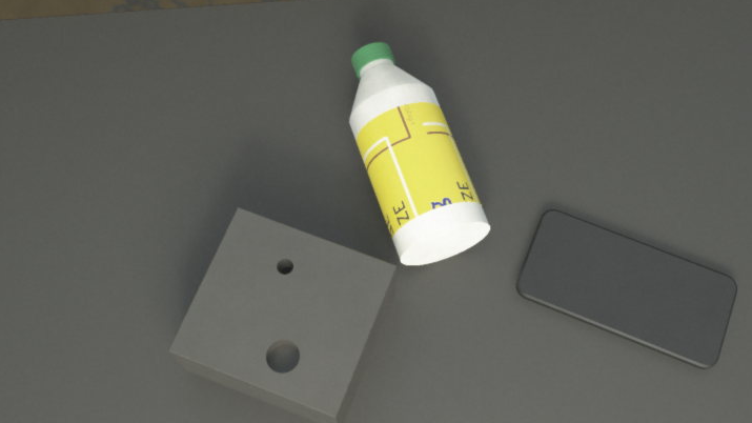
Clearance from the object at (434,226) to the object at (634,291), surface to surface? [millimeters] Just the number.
34
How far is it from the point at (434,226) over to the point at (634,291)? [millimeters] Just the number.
152
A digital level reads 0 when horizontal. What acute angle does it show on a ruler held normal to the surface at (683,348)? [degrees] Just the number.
89
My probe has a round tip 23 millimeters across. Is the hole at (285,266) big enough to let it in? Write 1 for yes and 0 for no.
0
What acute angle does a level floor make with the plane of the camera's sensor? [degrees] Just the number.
21
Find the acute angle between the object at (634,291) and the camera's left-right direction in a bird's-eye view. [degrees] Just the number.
23
